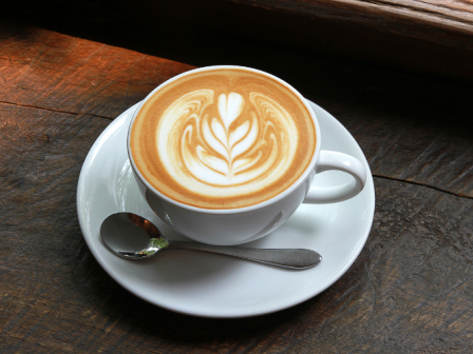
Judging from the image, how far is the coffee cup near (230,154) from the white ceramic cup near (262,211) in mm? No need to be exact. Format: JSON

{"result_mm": 37}

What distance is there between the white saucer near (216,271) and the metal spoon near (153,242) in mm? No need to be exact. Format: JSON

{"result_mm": 37}

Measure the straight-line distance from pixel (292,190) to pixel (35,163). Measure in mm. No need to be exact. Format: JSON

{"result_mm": 173}

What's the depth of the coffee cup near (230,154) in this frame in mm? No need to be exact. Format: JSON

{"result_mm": 320}

